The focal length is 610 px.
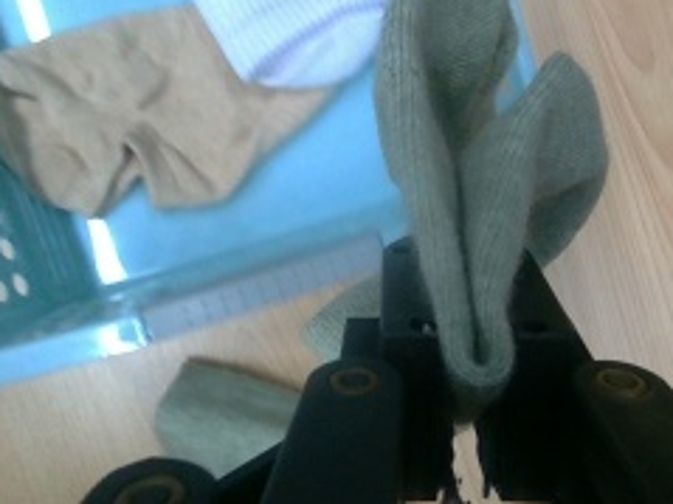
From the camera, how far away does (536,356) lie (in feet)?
0.252

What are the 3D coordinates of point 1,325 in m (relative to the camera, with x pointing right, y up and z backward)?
(-0.119, -0.026, -0.228)

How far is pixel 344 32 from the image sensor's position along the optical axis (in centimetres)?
25.6

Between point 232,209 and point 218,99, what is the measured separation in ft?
0.154

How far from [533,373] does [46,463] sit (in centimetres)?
26.5

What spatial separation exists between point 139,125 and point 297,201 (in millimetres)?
72

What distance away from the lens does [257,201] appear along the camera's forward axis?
275 mm

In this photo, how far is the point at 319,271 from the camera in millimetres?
200

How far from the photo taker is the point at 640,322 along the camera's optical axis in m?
0.293

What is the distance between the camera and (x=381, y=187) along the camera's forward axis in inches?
10.95

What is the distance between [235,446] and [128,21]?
18.1 cm

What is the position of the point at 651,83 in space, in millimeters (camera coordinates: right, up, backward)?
(153, 82, -285)

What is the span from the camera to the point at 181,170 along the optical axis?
265 millimetres

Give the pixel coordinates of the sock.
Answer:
(485, 161)

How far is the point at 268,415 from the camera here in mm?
258
